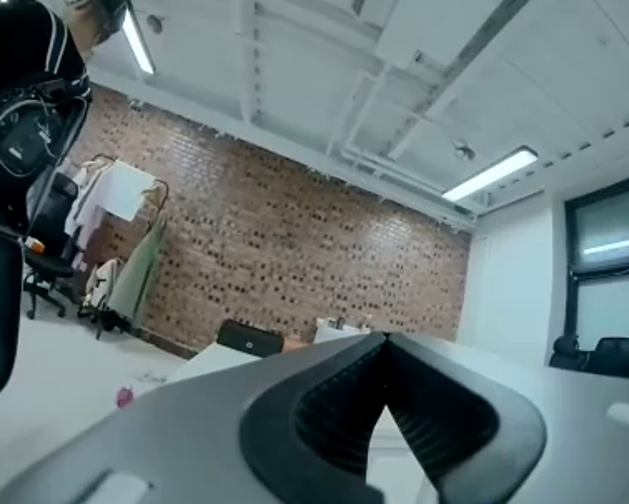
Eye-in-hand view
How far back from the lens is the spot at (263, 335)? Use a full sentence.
The scene depth at the spot at (263, 335) is 1.01 metres.

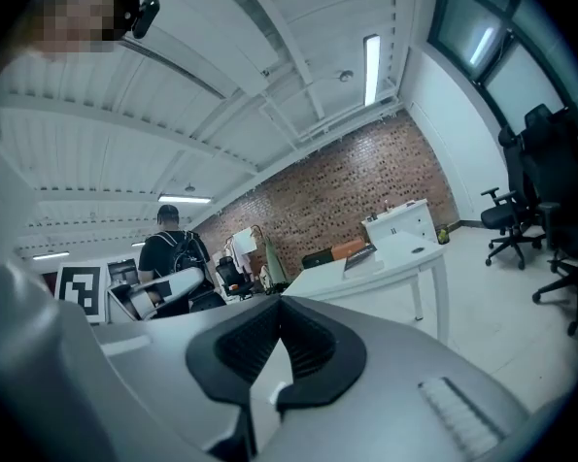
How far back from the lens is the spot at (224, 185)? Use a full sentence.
The scene depth at the spot at (224, 185) is 3.48 metres.

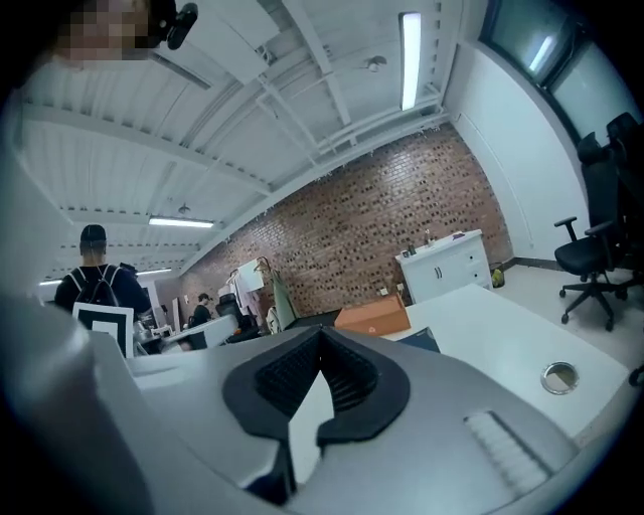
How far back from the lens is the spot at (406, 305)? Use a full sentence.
The scene depth at the spot at (406, 305) is 1.95 metres.

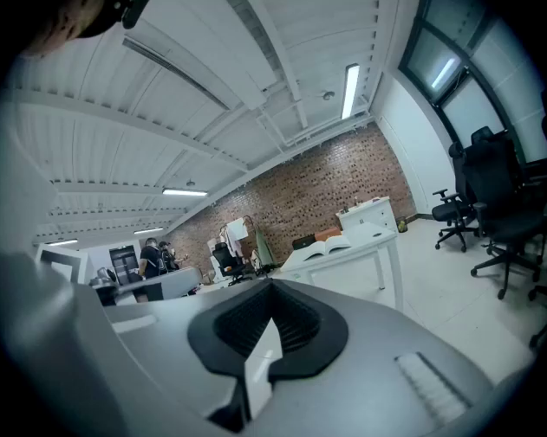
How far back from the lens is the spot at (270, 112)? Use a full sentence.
The scene depth at the spot at (270, 112) is 1.88 metres.

